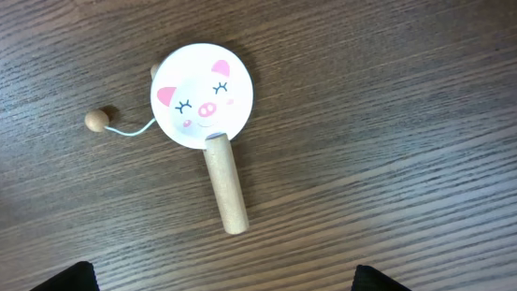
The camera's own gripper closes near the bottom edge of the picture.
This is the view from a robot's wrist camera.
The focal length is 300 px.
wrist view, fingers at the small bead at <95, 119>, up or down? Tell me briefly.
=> Up, in the image.
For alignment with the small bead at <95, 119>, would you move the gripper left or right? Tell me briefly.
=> Looks like left.
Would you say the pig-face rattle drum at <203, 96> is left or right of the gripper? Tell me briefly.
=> Hmm, left.
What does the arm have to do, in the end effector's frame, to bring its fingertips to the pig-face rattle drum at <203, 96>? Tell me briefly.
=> Move 1.0 cm left, 4.1 cm up and 7.5 cm forward.
